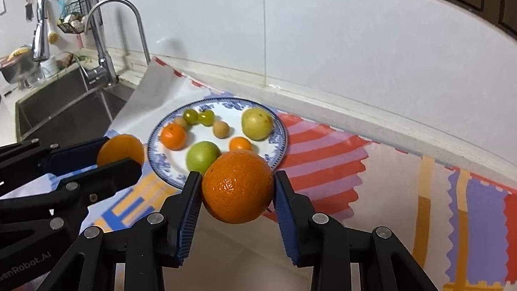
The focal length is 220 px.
Keeping the camera still, which direction would the plate located at (x=169, y=164) have to move to be centred left-to-right in the image? Answer left or right.
Right
The small orange located at (x=238, y=181) is the target. Does the plate located at (x=169, y=164) need to go farther from the camera or closer to it to reach it? Answer with one word.
Closer
Seen from the camera, does the green fruit located at (x=202, y=154) have to move closer or farther to get over to the small orange located at (x=238, y=181)?
Closer
